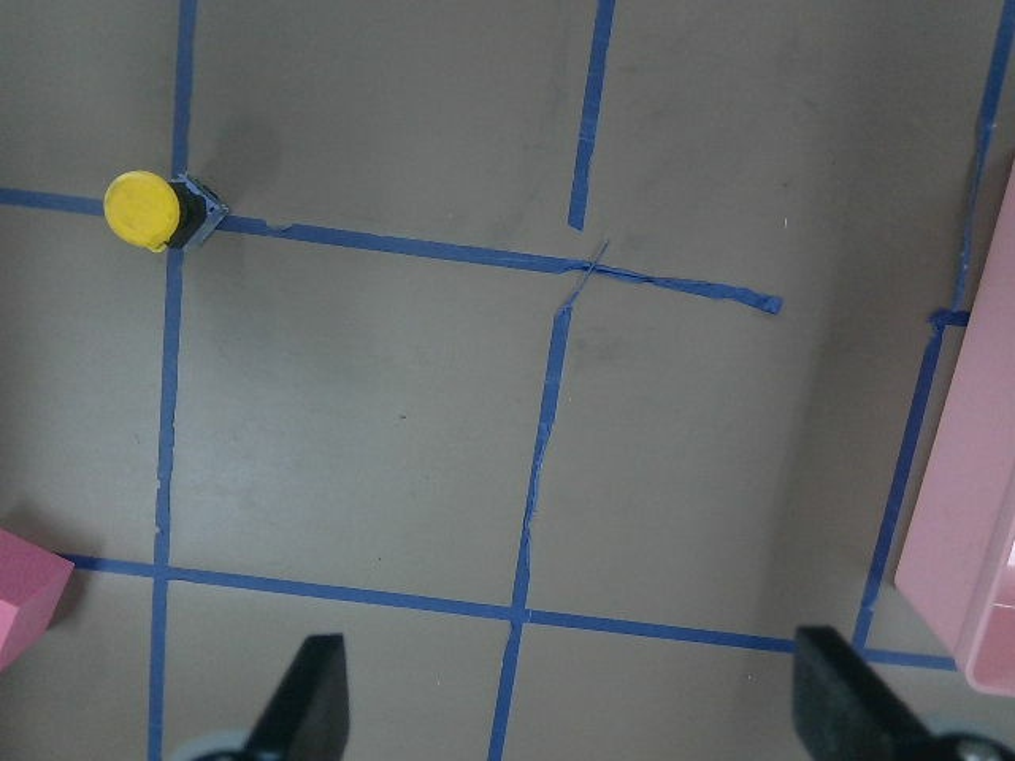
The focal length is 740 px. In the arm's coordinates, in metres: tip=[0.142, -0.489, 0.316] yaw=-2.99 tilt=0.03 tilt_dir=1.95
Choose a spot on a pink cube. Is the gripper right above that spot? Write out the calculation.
Pink cube: at (34, 574)
Going straight down, the gripper lands at: (529, 406)
Error right in the image ≈ -0.318 m
Error up in the image ≈ -0.098 m
Image right, in the arm's axes = (cos(yaw), sin(yaw)) = (cos(-2.99), sin(-2.99)) = (-0.989, -0.151)
Image up, in the arm's axes = (-sin(yaw), cos(yaw)) = (0.151, -0.989)
Move = error right × image right + error up × image up = -0.318 × (-0.989, -0.151) + (-0.098) × (0.151, -0.989) = (0.300, 0.145) m
New position = tip + move = (0.142, -0.489) + (0.300, 0.145) = (0.442, -0.344) m
Length of the move = √(0.300² + 0.145²) = 0.333 m
Lined up (within 0.02 m)? 0.333 ≥ 0.02, so no
